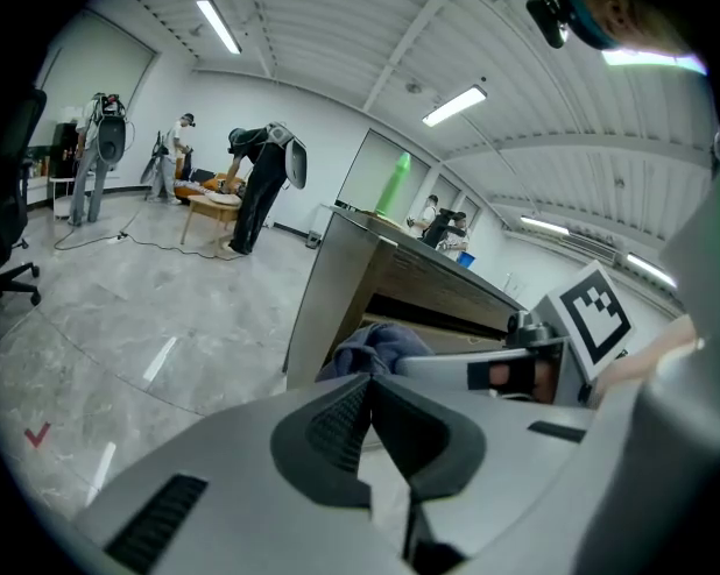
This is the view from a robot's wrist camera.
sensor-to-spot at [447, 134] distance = 2.4 m
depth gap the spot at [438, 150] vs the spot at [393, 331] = 2.8 m
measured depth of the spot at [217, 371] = 0.6 m
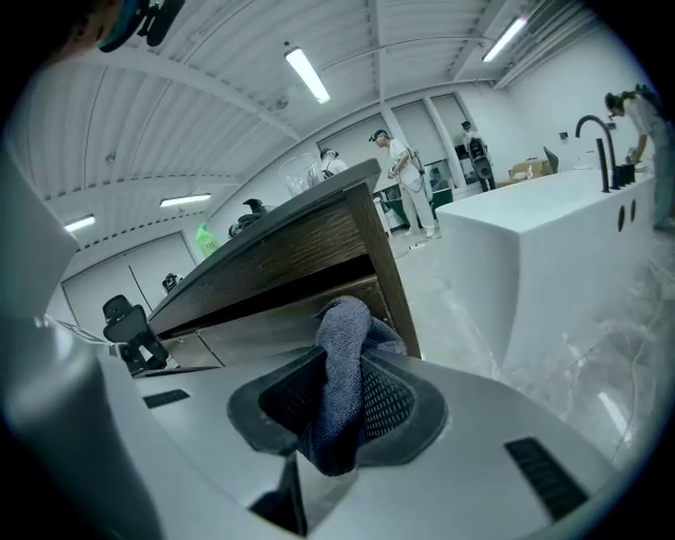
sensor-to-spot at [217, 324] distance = 0.2 m
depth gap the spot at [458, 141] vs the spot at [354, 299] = 2.3 m
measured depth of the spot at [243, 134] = 2.1 m
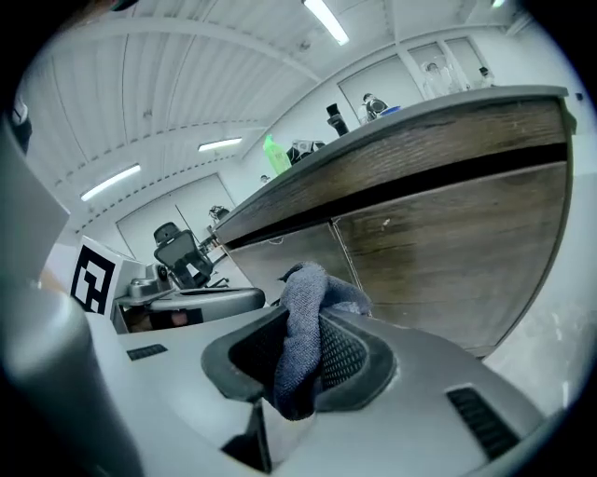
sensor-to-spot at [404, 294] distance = 0.2 m
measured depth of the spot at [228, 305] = 0.1 m
